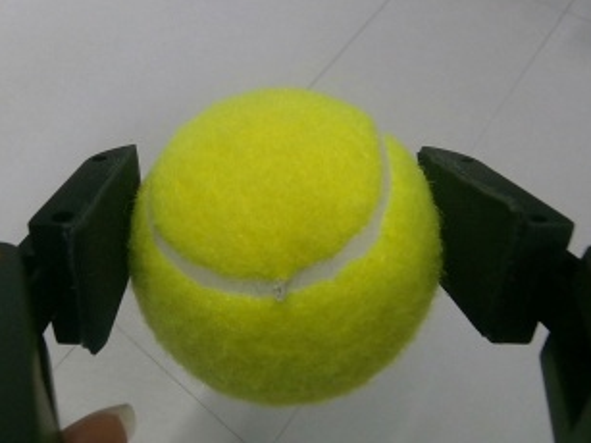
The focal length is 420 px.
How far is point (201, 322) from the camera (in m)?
0.08
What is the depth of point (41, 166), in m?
0.22
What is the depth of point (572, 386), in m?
0.07
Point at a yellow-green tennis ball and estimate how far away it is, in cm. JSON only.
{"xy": [285, 234], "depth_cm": 7.6}
